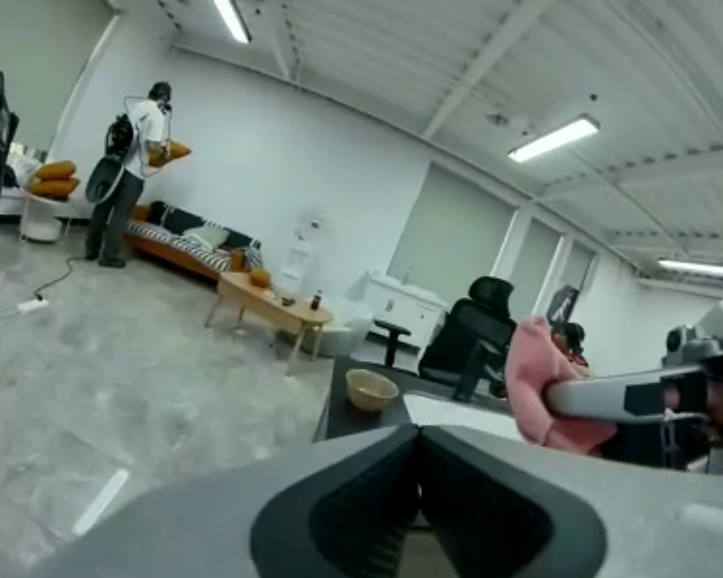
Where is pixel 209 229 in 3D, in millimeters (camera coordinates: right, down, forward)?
(-1856, -707, 3420)

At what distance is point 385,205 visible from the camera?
368.5 centimetres

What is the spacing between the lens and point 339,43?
245.8 centimetres

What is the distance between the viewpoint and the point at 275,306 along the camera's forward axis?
7.023ft

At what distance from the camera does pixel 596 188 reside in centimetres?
251.7

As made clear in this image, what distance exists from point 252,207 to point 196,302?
1.448 metres

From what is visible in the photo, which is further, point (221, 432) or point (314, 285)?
point (314, 285)

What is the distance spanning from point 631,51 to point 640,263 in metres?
4.435

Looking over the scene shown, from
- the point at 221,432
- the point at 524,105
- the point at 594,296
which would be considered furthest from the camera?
the point at 594,296

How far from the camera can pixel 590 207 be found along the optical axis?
3.315 metres

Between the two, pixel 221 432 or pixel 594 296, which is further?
pixel 594 296

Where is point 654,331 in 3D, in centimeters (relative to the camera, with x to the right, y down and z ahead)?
(479.7, 77.4, 336.0)

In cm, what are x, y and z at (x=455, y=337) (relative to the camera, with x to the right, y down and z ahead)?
(54.4, 28.9, 163.8)

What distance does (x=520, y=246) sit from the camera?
3.878 m

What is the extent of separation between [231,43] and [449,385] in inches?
181.16

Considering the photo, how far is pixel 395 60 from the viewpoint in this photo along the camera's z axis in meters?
2.414

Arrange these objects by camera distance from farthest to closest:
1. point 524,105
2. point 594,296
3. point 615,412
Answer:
point 594,296
point 524,105
point 615,412

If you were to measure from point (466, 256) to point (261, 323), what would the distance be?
109.50 inches

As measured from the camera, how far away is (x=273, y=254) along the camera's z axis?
368.9 centimetres

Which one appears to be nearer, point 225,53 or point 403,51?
point 403,51

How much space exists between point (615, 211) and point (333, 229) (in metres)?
3.902

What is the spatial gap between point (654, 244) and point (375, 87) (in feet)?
14.330

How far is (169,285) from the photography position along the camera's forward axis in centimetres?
282.5
